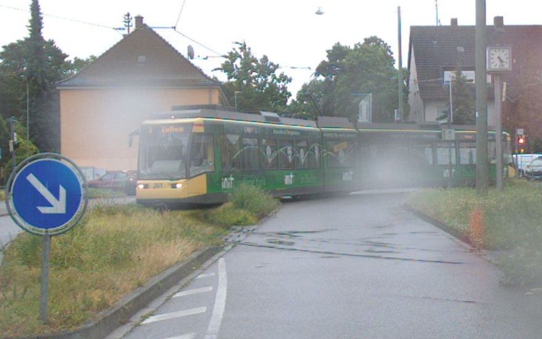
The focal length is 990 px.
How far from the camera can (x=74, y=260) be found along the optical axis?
506 inches

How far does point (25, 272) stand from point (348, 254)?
6.12m

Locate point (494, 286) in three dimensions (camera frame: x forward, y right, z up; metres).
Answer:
(11.60, 2.65, -1.33)

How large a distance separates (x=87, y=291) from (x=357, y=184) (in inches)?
1414

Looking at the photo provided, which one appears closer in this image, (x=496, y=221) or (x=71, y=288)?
(x=71, y=288)

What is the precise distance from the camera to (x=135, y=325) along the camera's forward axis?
930cm

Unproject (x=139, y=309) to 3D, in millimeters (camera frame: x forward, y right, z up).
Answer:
(8854, -1132, -1165)

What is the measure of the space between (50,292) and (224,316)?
7.69 feet

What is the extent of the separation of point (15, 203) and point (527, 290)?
596 centimetres

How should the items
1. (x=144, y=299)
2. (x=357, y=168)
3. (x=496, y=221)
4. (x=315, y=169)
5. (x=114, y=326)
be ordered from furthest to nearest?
(x=357, y=168) → (x=315, y=169) → (x=496, y=221) → (x=144, y=299) → (x=114, y=326)

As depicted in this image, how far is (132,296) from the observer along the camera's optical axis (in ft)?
34.0

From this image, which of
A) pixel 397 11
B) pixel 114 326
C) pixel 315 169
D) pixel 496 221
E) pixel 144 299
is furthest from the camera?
pixel 397 11

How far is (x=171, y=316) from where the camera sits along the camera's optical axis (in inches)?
365

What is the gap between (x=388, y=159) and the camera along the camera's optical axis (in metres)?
47.5

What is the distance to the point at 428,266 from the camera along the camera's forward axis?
13996mm

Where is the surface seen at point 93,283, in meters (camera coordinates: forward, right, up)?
(11.03, -1.89, -1.18)

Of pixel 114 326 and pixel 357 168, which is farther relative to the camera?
pixel 357 168

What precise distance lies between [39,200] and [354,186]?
3748 cm

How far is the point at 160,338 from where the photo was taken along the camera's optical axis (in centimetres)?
882

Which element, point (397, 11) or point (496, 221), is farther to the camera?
point (397, 11)

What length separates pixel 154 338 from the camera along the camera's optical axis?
8.87m

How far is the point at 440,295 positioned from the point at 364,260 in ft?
12.5

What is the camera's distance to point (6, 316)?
8.99 m
